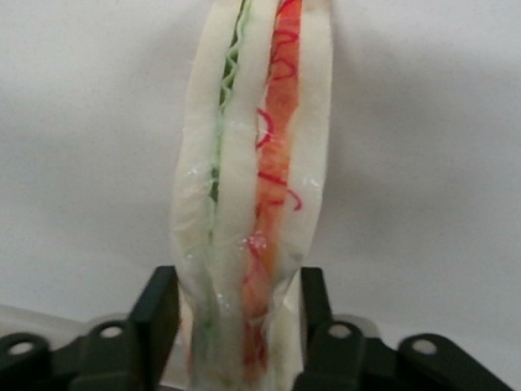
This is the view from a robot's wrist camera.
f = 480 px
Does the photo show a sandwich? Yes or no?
Yes.
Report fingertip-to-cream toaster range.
This photo doesn't show any cream toaster.
